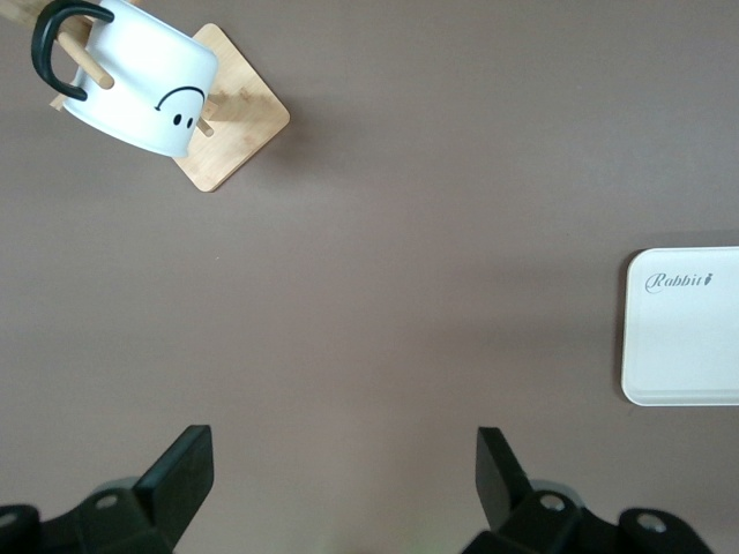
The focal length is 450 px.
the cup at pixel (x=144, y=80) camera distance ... 32.4 cm
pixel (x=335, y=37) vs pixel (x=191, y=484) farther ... pixel (x=335, y=37)
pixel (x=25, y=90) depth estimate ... 61.1 cm
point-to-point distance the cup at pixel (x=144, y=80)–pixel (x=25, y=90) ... 43.8 cm
